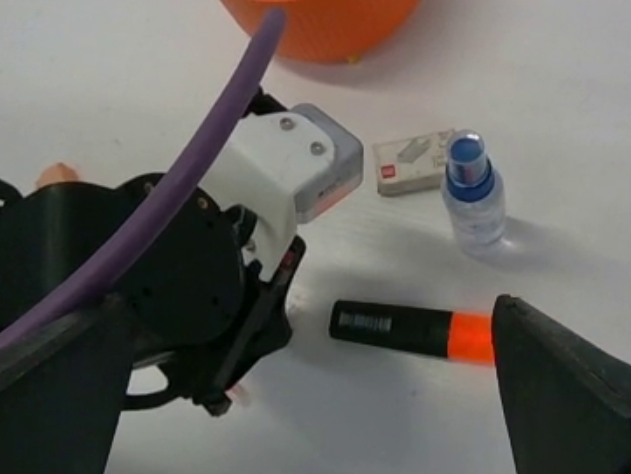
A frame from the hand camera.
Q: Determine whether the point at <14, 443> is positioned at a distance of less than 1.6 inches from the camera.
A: no
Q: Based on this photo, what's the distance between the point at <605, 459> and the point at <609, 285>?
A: about 13.0 inches
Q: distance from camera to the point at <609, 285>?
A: about 15.2 inches
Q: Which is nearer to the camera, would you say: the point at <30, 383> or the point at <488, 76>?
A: the point at <30, 383>
